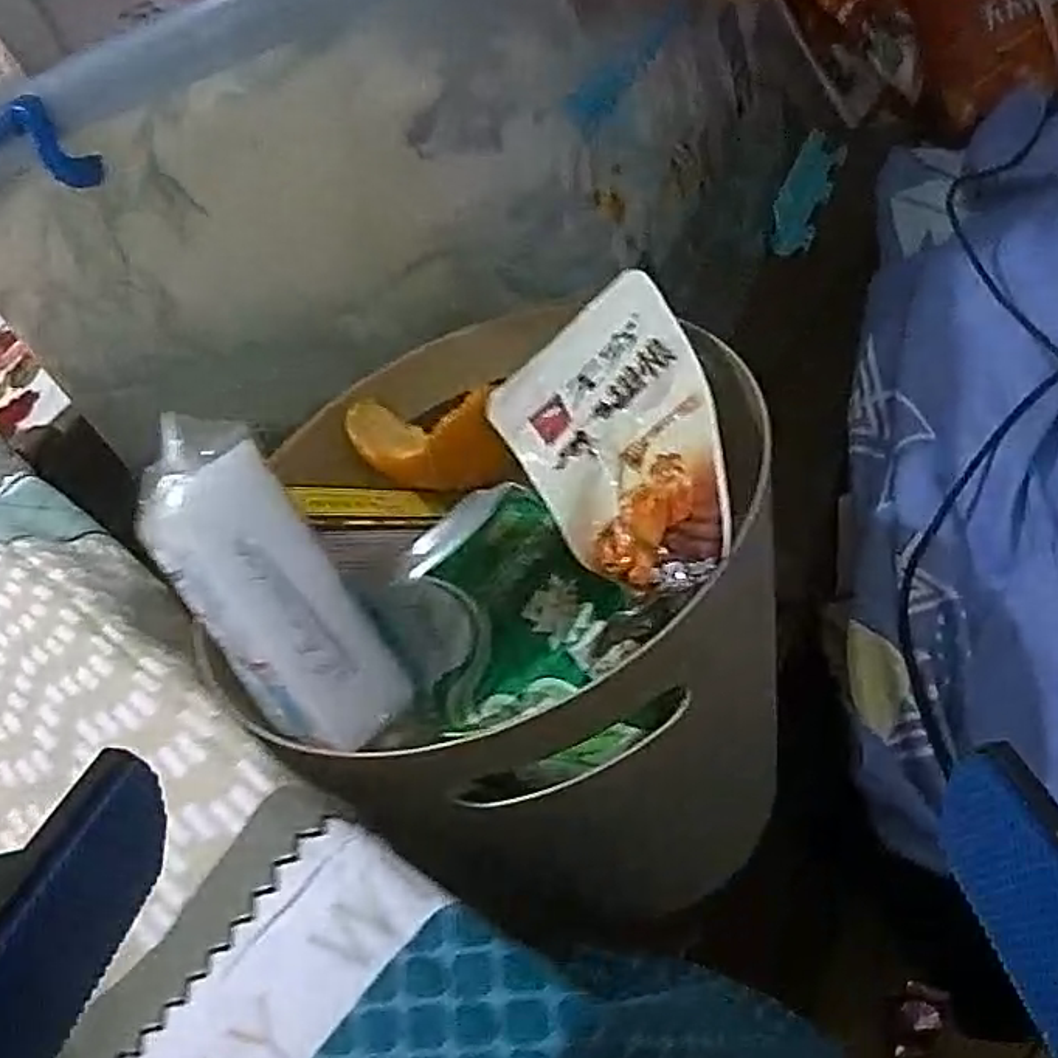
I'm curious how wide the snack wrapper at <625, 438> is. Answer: ~6.7 cm
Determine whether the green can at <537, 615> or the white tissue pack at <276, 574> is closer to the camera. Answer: the white tissue pack
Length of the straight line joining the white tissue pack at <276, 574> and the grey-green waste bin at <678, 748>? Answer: ~13.6 cm
